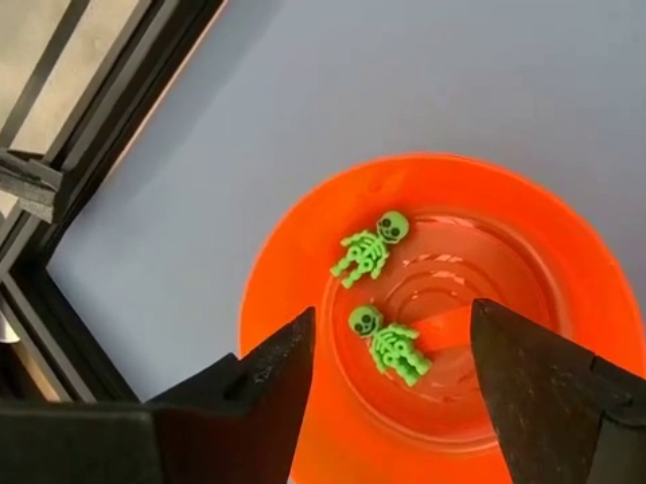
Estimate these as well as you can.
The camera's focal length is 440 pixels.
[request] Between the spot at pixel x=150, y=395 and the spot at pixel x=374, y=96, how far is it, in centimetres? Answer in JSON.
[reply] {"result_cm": 18.3}
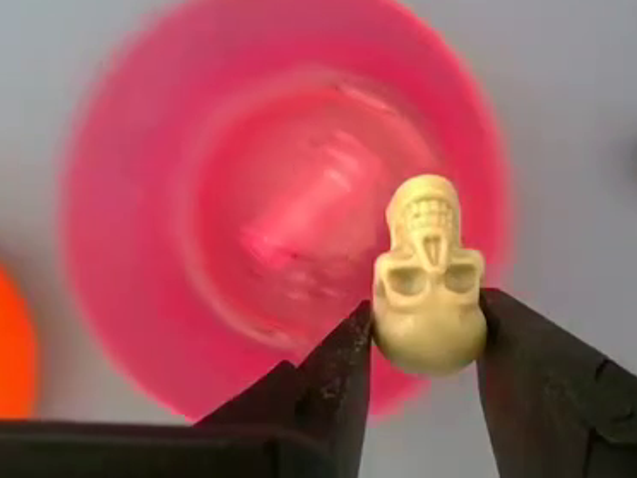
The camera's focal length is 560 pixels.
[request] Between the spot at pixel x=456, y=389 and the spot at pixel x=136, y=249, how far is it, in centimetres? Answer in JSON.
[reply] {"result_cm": 11.0}
